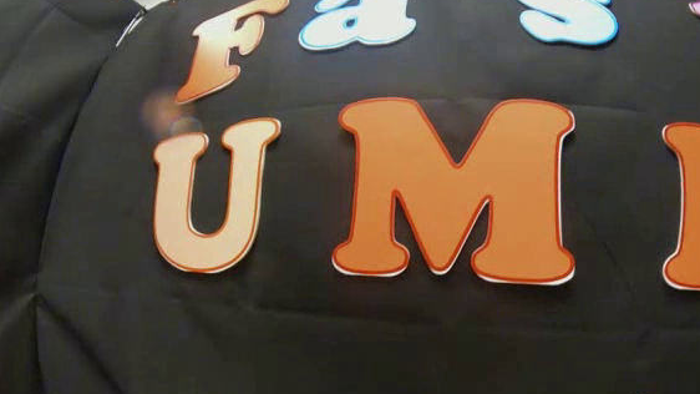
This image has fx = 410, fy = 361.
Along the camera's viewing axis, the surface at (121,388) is 58.2 cm out.
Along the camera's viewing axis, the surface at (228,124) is 61.6 cm out.
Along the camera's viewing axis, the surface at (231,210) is 55.8 cm out.
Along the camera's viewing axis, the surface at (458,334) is 41.6 cm out.
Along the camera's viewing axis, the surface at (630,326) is 35.1 cm out.
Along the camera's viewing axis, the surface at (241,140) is 58.7 cm out.
